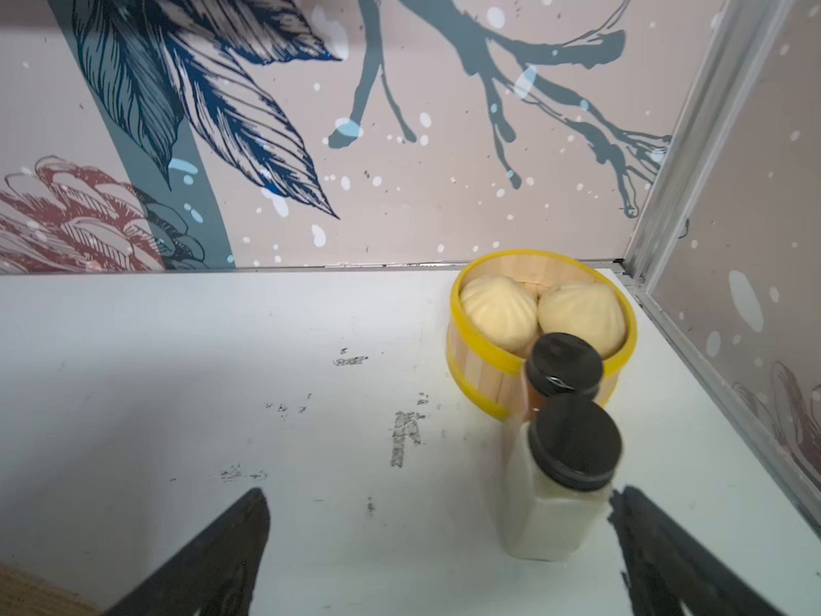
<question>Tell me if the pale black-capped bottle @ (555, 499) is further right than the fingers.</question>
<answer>Yes.</answer>
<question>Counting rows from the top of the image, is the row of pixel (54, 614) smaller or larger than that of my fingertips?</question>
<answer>The row number is larger for pixel (54, 614).</answer>
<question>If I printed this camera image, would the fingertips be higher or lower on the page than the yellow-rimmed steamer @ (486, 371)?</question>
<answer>In the camera image, the fingertips appear lower than the yellow-rimmed steamer @ (486, 371).</answer>
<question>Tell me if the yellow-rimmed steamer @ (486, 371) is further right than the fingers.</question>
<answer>Yes.</answer>
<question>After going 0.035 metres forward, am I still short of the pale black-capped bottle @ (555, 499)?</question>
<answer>Yes.</answer>
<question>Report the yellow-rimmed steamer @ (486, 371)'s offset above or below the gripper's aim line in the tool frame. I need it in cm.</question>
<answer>For the arm to point straight at the yellow-rimmed steamer @ (486, 371), its up/down shift in the tool frame is 8.0 centimetres down.</answer>
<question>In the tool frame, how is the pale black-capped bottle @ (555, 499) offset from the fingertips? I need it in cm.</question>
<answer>It's 5.4 centimetres to the right, 6.5 centimetres down and 5.0 centimetres forward.</answer>
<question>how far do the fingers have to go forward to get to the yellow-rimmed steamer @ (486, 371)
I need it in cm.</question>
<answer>Estimated 16.5 centimetres.</answer>
